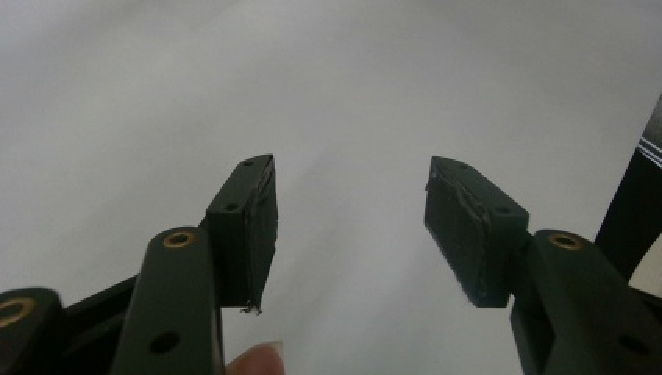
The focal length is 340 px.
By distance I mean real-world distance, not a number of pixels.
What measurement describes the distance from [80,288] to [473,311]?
0.174 m

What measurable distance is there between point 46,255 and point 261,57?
14.9cm

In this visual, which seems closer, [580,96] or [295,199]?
[295,199]

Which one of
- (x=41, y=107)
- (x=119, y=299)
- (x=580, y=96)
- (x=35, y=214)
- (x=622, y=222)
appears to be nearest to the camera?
(x=119, y=299)

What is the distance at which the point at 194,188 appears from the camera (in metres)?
0.164

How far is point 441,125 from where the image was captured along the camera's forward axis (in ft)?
0.676

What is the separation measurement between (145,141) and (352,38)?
0.469ft

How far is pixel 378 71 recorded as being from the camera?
0.711 ft

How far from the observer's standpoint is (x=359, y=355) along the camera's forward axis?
0.474ft

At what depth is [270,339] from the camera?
0.464 feet

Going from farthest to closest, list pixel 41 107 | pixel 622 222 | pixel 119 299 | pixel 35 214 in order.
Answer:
pixel 622 222, pixel 41 107, pixel 35 214, pixel 119 299

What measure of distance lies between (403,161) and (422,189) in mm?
19

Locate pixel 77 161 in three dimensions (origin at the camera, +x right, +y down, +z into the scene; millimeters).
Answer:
(-121, -12, 161)

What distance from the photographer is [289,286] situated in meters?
0.152

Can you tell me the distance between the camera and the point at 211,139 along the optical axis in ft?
0.582

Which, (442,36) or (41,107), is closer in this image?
(41,107)

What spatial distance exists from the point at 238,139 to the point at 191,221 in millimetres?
49

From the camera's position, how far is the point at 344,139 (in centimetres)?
19.0

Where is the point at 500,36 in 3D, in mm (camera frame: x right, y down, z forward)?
(127, -112, 250)

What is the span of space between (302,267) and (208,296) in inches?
3.68

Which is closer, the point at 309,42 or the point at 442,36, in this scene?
the point at 309,42

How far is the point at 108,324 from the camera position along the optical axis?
7.3cm

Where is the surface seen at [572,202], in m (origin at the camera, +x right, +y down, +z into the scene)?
(0.143, 0.009, 0.198)
